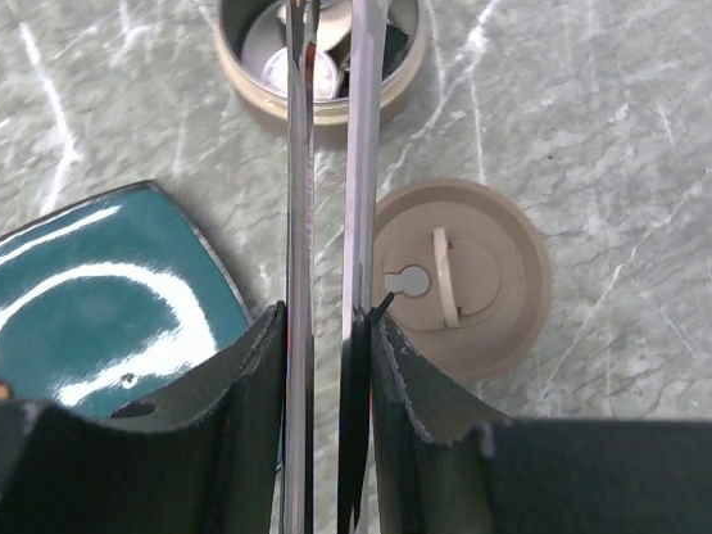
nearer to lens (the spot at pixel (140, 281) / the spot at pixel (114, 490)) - the spot at pixel (114, 490)
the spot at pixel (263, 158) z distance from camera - 11.9 in
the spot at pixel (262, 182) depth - 11.8 in
